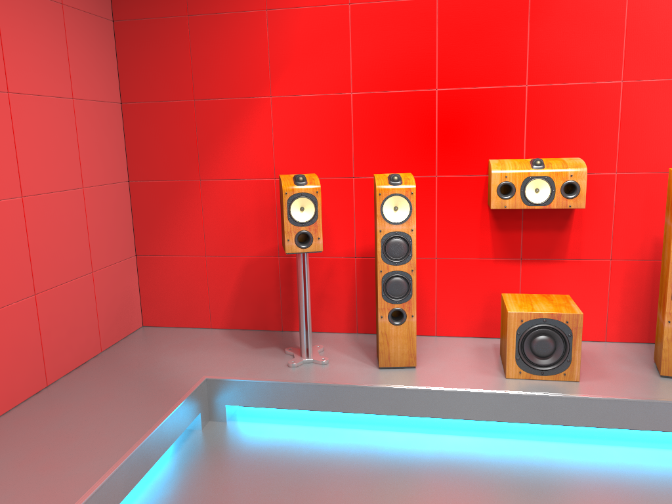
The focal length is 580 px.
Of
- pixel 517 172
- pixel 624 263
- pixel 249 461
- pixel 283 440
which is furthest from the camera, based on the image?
pixel 624 263

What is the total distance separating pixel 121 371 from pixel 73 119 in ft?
4.73

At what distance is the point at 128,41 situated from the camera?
365cm

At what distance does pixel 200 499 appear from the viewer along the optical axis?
248 cm

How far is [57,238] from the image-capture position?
3.14 metres

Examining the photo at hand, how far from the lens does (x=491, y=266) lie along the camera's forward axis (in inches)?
138

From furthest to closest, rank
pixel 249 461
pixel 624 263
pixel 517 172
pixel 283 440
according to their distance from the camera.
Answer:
pixel 624 263 → pixel 517 172 → pixel 283 440 → pixel 249 461

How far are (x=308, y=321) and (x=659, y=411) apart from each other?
1784mm

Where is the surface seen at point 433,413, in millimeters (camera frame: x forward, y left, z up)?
(2919, -489, -808)

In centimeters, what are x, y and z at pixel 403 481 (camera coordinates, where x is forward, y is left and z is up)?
(256, -30, -101)

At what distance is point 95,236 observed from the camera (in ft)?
11.4

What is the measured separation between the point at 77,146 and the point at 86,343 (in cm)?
114

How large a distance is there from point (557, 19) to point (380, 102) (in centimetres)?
105

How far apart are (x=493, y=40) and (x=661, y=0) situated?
872 millimetres

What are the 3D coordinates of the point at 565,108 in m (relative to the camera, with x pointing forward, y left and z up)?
(3.26, -1.29, 0.80)

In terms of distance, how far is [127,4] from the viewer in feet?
11.8

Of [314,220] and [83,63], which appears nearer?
[314,220]

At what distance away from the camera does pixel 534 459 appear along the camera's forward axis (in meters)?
2.70

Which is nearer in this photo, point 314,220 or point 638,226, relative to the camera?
point 314,220

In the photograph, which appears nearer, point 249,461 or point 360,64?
point 249,461

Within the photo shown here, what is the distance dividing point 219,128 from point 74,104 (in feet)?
2.73

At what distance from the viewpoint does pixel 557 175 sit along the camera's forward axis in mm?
3120

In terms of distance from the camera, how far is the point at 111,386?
3053 millimetres
